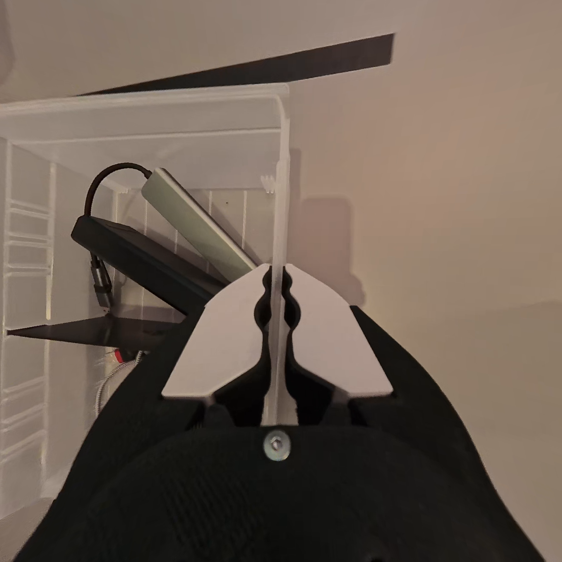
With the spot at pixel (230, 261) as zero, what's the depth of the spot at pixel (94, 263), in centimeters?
~3.5 cm

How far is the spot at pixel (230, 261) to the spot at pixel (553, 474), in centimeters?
~30.1 cm

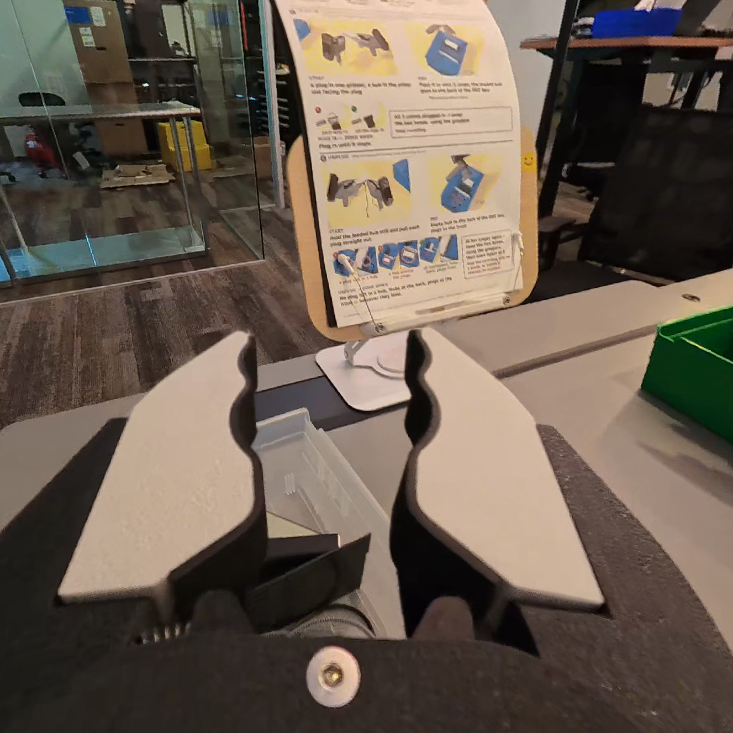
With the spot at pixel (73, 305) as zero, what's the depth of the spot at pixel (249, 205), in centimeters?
~175.8 cm

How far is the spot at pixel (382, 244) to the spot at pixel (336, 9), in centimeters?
~25.5 cm

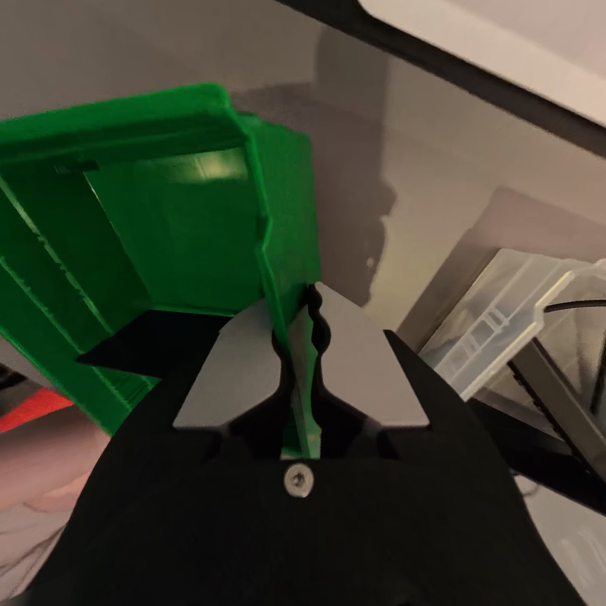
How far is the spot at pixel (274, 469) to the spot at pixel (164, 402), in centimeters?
~3.7 cm

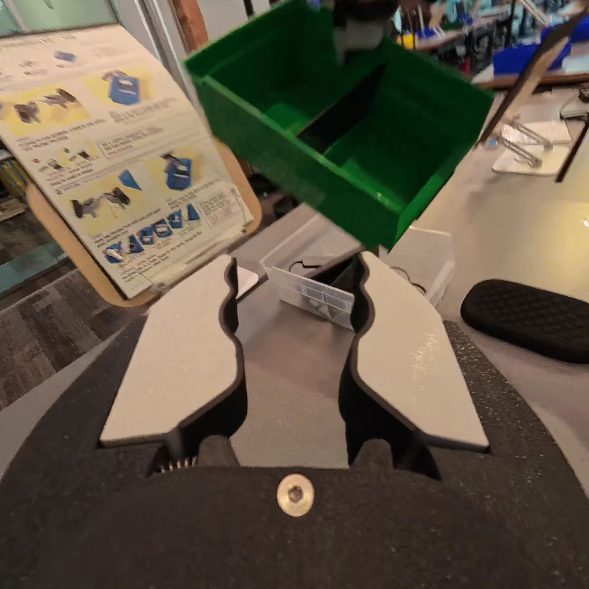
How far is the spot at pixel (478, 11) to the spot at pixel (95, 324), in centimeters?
~642.5 cm

